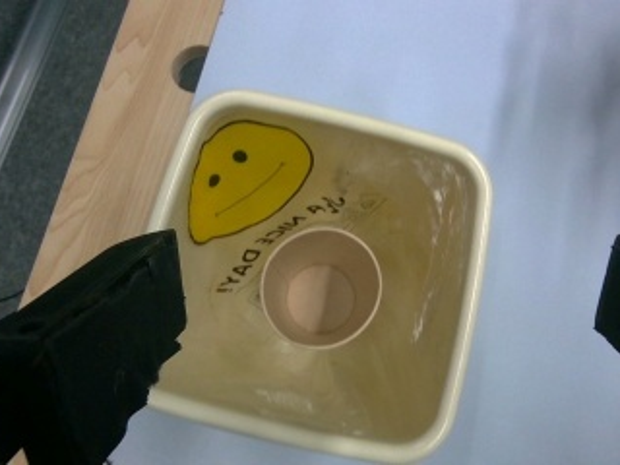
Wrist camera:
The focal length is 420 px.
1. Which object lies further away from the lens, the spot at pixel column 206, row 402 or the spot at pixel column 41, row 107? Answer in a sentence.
I'd go with the spot at pixel column 41, row 107.
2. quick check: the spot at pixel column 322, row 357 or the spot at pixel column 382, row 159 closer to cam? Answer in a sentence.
It's the spot at pixel column 382, row 159.
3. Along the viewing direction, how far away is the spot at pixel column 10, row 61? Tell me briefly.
Estimated at 44.3 inches.
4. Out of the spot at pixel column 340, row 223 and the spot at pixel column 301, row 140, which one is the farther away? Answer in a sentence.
The more distant is the spot at pixel column 340, row 223.
